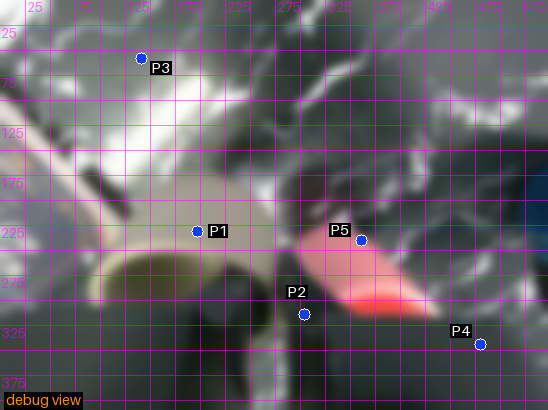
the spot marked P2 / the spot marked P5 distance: 16.1 cm
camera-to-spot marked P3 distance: 20.7 cm
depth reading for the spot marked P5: 22.6 cm
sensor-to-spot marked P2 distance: 7.4 cm
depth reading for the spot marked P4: 3.2 cm
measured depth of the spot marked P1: 10.0 cm
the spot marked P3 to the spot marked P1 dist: 15.8 cm
